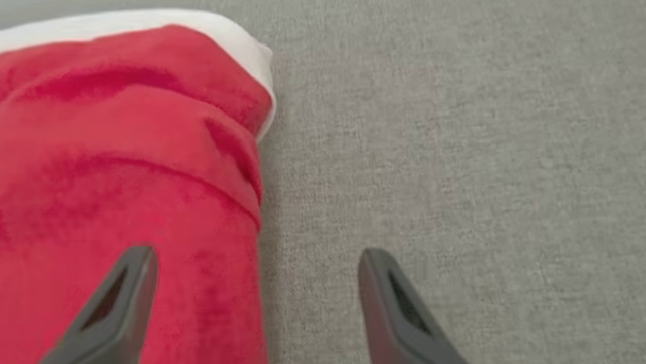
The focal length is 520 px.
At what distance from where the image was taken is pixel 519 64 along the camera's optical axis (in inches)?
8.64

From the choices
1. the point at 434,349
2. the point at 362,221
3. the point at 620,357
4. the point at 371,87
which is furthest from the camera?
the point at 371,87

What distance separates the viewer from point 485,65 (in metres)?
0.221

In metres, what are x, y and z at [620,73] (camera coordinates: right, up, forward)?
(0.114, 0.042, 0.211)

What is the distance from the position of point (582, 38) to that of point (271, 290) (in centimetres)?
16.4

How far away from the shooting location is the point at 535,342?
0.161 metres

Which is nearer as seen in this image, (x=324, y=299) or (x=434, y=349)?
(x=434, y=349)

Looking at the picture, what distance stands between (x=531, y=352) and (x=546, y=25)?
140mm

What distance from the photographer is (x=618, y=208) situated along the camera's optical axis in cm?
18.1

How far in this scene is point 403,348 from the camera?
0.277 feet

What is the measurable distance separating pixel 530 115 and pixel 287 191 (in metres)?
0.096

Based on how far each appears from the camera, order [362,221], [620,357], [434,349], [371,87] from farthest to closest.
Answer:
1. [371,87]
2. [362,221]
3. [620,357]
4. [434,349]

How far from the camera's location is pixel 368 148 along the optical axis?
20.5cm

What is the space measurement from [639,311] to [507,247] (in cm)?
4.1

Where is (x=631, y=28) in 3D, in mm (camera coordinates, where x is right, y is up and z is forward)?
(125, 63, 224)

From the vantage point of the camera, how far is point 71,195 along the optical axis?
148mm

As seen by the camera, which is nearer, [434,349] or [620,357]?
[434,349]

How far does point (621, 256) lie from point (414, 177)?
2.72 inches

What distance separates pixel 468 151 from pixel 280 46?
0.102 metres

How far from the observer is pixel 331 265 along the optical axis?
180 mm

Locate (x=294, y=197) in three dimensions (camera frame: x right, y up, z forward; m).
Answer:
(-0.011, -0.006, 0.196)

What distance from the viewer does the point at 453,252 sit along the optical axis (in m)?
0.178

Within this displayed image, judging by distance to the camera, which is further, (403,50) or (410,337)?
(403,50)
